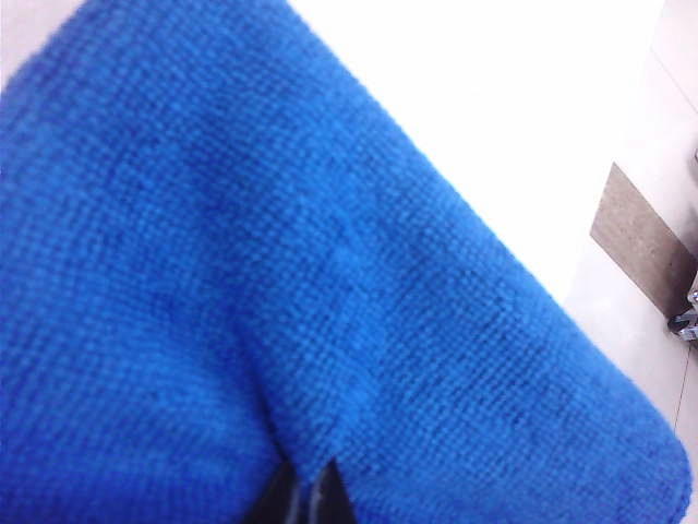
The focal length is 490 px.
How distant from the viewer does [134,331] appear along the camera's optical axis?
85mm

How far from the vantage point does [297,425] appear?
3.45 inches

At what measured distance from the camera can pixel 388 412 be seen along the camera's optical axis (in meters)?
0.090

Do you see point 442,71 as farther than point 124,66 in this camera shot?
Yes

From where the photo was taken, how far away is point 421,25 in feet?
0.477

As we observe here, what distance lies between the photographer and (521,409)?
8.9 centimetres

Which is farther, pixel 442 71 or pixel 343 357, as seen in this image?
pixel 442 71

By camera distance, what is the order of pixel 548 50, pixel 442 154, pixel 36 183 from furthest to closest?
pixel 548 50, pixel 442 154, pixel 36 183

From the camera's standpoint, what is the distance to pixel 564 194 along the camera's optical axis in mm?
166

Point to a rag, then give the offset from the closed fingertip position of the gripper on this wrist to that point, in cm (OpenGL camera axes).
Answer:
(274, 284), offset (-0.5, 3.4, 1.1)

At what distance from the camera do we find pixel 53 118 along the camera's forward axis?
7.5cm

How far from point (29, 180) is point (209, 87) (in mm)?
31

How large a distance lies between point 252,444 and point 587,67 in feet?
0.578

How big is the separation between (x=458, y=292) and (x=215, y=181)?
0.045 metres

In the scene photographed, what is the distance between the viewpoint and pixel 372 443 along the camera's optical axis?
0.294 ft

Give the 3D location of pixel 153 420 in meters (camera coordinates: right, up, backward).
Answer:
(-0.036, -0.028, -0.087)

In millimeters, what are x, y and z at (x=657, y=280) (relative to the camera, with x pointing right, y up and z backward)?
(1030, -58, -1717)

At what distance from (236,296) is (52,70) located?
1.72 inches
